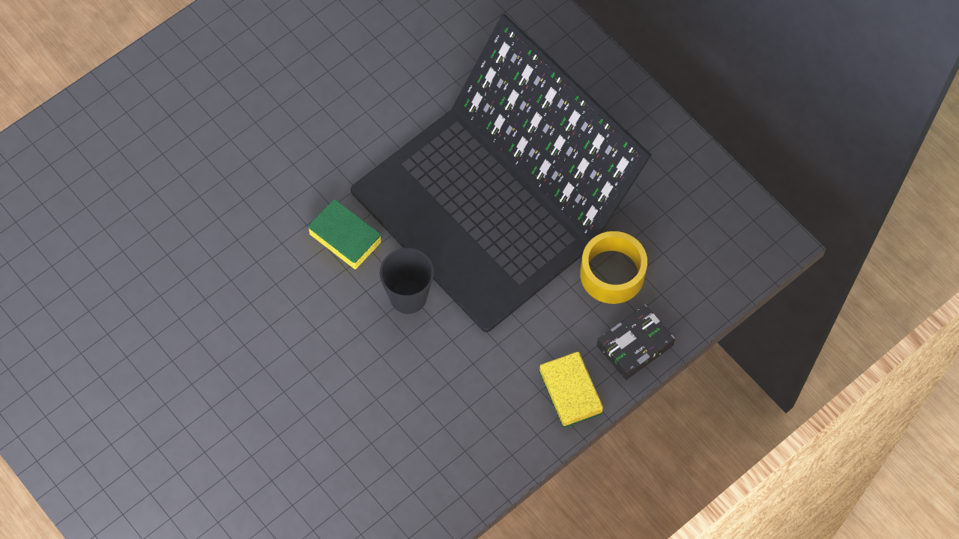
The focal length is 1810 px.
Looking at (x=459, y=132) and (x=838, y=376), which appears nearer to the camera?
(x=459, y=132)

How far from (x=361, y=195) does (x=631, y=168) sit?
1.345 ft

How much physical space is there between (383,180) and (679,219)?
443 millimetres

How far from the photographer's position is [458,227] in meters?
2.65

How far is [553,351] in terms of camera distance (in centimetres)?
258.9

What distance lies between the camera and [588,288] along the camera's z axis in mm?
2613

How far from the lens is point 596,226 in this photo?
2625 mm

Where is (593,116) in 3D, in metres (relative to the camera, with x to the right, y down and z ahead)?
(0.161, -0.218, 2.566)

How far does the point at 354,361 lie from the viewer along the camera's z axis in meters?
2.58

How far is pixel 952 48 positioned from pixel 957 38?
23mm

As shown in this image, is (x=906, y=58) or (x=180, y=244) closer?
(x=906, y=58)

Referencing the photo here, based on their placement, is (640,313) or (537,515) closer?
(640,313)

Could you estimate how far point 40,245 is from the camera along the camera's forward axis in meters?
2.65

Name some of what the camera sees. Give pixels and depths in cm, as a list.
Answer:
- sponge (345,233): 263.2 cm

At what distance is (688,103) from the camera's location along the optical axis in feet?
9.84

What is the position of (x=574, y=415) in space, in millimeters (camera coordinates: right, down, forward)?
(132, 205, 2522)

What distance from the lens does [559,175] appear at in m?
2.64

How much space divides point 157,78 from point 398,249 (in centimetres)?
50.7
